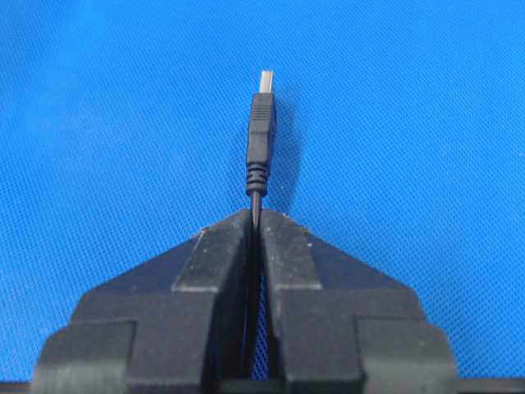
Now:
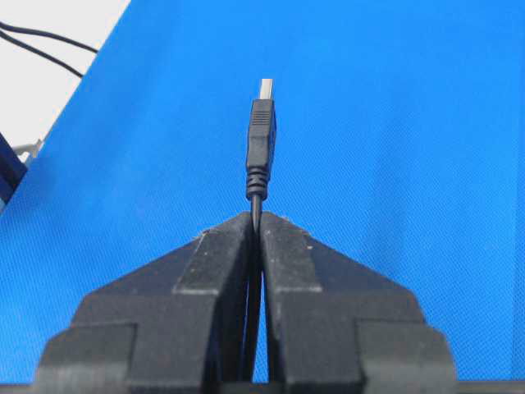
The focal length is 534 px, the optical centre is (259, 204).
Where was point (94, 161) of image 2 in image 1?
[13, 66]
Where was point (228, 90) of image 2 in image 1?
out of view
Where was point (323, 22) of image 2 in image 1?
out of view
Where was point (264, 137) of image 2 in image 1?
moved
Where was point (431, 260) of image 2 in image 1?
[449, 172]
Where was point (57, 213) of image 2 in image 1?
out of view
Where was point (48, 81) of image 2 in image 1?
out of view
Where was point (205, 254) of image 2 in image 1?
on the gripper
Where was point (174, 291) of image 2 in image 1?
on the gripper
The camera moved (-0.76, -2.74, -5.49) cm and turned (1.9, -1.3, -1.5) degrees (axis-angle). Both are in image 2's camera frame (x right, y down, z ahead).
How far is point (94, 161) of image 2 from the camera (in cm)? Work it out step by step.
In image 1: (13, 66)
Lens distortion: small
With the camera's turn undone = (13, 66) rotated by (-1.9, 1.3, 1.5) degrees = (33, 80)
Parallax in y = 80 − 161 = -81 px
Pixels from centre = 80 − 204 = -124 px
Depth = (focal length × move down − pixels from centre × move ahead) ÷ parallax = (534 × (-2.74) − (-124) × (-5.49)) ÷ (-81) = (-1463.16 − 680.76) ÷ (-81) = -2143.92 ÷ (-81) = 26.5 cm
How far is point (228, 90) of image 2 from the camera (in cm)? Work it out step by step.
In image 1: out of view, so can't triangulate
Estimated depth ≈ 28.3 cm
